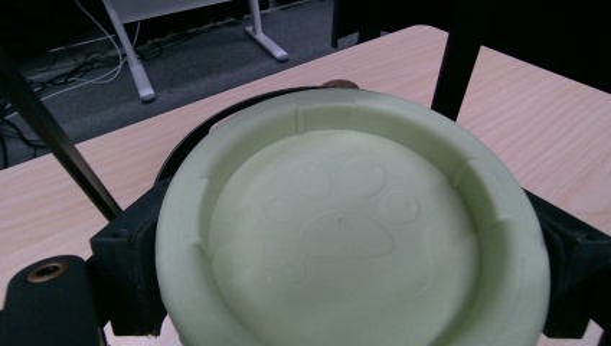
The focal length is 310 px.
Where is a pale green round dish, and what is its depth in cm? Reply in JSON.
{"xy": [349, 232], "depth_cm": 7.4}
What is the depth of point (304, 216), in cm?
7.6
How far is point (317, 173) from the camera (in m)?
0.08
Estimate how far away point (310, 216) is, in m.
0.08
